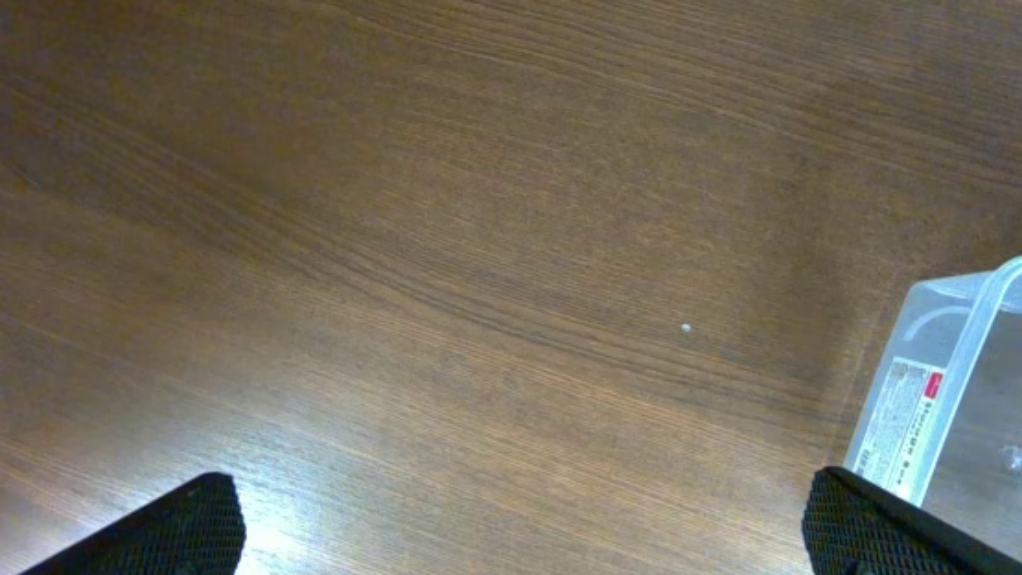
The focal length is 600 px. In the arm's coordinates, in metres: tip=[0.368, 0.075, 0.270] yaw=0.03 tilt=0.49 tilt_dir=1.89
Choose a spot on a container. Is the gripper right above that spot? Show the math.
Container: pixel (982, 443)
Going straight down, the gripper lands at: (593, 351)
Error right in the image: about 0.224 m
Error up in the image: about -0.047 m
Image right, in the arm's axes = (cos(yaw), sin(yaw)) = (cos(0.03), sin(0.03)) = (1.000, 0.030)
Image up, in the arm's axes = (-sin(yaw), cos(yaw)) = (-0.030, 1.000)
Move = error right * image right + error up * image up = 0.224 * (1.000, 0.030) + (-0.047) * (-0.030, 1.000) = (0.225, -0.040) m
Goal = tip + move = (0.368, 0.075) + (0.225, -0.040) = (0.593, 0.035) m
Length of the move = sqrt(0.225^2 + (-0.040)^2) = 0.229 m
Lined up (within 0.02 m)? 0.229 >= 0.02, so no
